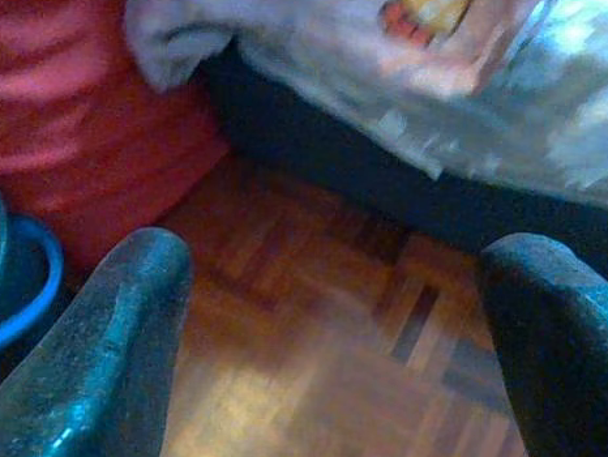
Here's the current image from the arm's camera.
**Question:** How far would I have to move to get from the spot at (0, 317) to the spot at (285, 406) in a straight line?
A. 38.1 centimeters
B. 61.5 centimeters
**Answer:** A.

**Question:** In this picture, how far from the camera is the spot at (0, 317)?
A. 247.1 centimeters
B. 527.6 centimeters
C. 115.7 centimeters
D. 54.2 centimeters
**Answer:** D.

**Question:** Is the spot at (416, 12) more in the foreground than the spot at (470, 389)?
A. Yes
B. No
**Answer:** A.

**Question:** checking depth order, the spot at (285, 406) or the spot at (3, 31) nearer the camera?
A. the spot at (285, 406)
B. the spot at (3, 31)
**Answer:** B.

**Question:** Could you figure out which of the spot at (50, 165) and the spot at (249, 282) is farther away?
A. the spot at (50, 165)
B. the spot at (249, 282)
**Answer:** B.

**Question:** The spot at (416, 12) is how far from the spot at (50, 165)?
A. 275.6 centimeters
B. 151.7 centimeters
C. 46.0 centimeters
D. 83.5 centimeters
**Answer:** C.

